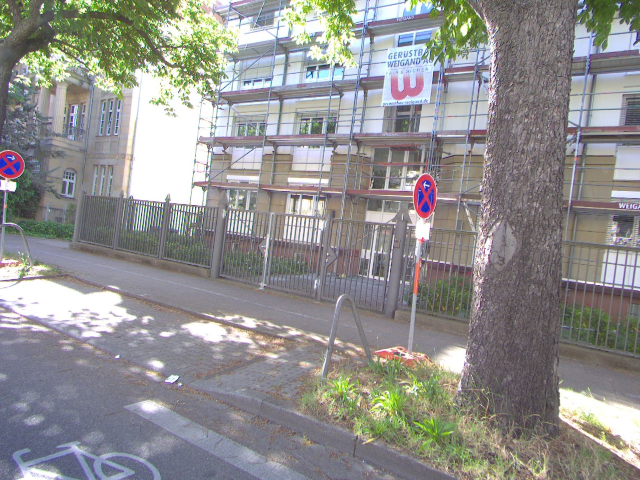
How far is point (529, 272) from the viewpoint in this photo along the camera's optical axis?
3.07 meters

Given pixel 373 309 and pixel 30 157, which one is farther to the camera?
pixel 30 157

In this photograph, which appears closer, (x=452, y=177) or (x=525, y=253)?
(x=525, y=253)

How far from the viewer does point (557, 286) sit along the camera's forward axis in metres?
3.08

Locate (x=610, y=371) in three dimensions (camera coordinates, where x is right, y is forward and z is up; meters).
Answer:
(4.61, 5.92, -2.00)

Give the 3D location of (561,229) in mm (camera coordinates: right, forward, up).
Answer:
(1948, 3065, 80)

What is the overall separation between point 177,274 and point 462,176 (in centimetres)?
977

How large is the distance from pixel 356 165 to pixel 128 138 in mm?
16026

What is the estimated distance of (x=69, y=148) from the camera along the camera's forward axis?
1027 inches

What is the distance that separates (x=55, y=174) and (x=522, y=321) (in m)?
29.1

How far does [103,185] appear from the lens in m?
25.9

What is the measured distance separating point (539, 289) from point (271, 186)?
565 inches

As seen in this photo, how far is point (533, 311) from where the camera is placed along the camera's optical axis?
305 cm

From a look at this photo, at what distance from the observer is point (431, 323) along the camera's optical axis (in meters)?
7.79

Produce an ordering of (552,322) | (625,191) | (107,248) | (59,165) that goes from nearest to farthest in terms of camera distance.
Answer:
1. (552,322)
2. (625,191)
3. (107,248)
4. (59,165)

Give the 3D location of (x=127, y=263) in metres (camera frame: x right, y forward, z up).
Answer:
(-6.09, 12.92, -0.74)

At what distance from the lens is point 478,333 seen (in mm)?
7283

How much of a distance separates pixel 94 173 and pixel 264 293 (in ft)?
71.2

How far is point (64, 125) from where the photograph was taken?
2595cm

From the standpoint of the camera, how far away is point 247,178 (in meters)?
18.9

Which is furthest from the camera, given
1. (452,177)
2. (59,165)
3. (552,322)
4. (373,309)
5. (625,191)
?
(59,165)

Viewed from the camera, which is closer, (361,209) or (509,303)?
(509,303)

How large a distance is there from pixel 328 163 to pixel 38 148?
20153 mm
